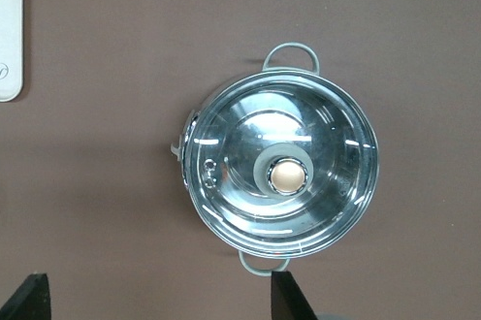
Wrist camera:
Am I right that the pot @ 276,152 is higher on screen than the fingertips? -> yes
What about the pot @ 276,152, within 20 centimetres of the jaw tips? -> no
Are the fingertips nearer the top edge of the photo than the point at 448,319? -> yes
